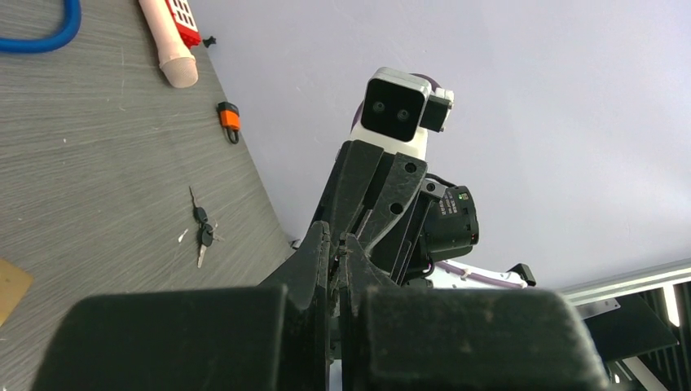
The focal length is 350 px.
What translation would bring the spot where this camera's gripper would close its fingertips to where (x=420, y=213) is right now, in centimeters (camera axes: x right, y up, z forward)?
(5.5, 0.6, 9.6)

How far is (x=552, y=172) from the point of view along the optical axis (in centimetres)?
68.9

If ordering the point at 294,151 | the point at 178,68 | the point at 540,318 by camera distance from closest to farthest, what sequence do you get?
the point at 540,318 → the point at 178,68 → the point at 294,151

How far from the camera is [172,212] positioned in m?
0.44

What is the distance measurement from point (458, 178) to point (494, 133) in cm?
11.1

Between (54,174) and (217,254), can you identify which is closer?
(54,174)

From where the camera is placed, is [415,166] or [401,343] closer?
[401,343]

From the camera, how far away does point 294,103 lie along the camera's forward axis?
71.0 cm

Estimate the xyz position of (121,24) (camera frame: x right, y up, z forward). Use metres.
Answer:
(-0.297, 0.229, 0.463)

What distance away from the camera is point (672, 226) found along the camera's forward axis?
0.69 metres

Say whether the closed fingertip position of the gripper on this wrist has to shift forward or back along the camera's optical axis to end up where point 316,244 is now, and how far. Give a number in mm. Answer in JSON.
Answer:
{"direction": "back", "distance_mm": 25}

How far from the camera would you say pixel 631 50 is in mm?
615

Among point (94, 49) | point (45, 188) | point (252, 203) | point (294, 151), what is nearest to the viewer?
point (45, 188)

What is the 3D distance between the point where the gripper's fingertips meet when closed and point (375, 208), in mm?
64

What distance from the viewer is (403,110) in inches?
9.76

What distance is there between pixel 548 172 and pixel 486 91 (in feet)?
0.67

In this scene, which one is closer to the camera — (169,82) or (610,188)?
(169,82)

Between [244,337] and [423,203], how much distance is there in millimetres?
222

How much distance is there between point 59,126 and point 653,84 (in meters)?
0.89

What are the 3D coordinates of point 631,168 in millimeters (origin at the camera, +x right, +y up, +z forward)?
(550, 54, 669)

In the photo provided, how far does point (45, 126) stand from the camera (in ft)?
1.05

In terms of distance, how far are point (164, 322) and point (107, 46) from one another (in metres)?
0.52

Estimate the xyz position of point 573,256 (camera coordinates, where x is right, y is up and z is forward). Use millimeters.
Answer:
(477, -126, 732)

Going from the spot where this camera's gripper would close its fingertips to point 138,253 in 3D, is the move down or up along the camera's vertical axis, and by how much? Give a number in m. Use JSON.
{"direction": "down", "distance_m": 0.043}

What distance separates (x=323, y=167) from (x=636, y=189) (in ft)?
2.03

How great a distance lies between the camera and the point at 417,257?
322 millimetres

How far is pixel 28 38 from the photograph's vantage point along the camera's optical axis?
0.33 metres
